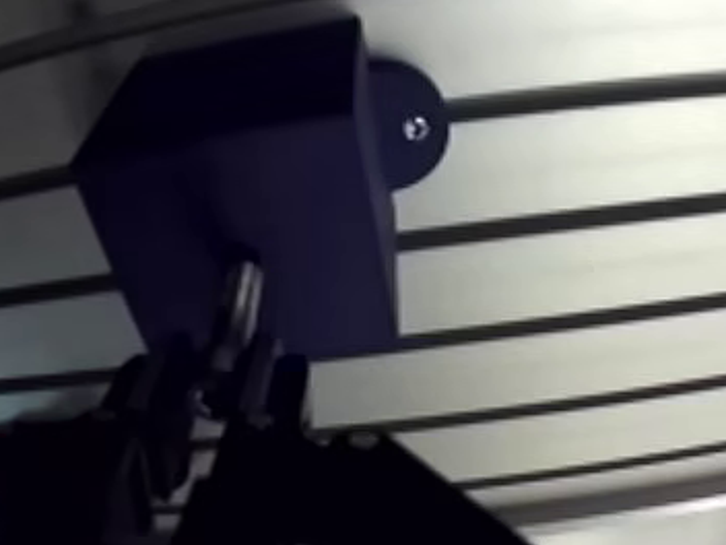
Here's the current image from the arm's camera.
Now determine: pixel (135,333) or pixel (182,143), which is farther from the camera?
pixel (135,333)
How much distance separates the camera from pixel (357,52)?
21.5 centimeters
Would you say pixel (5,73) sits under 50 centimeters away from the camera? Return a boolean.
true
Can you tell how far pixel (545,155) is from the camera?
26.8 centimeters
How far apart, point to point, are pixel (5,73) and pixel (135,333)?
12.3 centimeters
